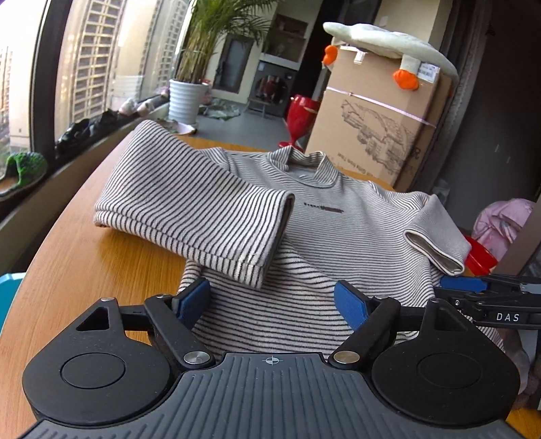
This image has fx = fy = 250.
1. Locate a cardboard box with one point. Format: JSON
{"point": [379, 128]}
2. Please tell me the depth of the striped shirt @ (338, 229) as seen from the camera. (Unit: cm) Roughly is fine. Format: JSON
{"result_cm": 27}
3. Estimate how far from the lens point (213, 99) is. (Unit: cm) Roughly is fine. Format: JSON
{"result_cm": 344}
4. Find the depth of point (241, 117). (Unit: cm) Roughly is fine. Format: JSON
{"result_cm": 308}
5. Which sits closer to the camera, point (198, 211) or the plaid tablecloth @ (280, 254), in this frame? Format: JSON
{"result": null}
